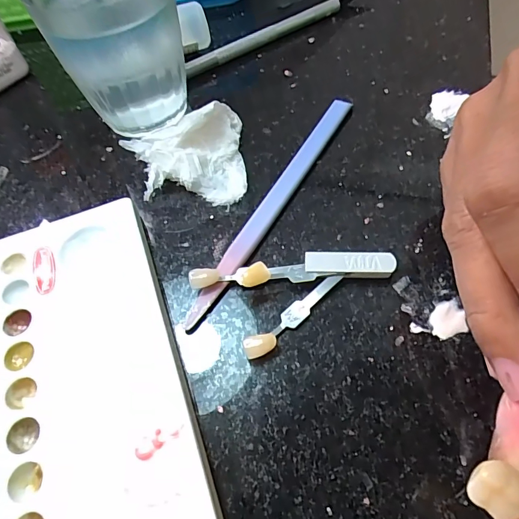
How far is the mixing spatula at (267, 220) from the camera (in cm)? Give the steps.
Edges: (347, 101), (183, 329)
True size ≈ 12.3 cm
Apparent size = √((347 - 183)² + (329 - 101)²) = 281 px
Focal length ≈ 410 px
Depth = focal length · true size / apparent size = 410 · 12.3 / 281 = 17.9 cm
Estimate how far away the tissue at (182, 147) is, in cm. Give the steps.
Edges: (118, 143), (239, 143)
True size ≈ 5.5 cm
Apparent size = 239 - 118 = 121 px
Depth = focal length · true size / apparent size = 410 · 5.5 / 121 = 18.6 cm
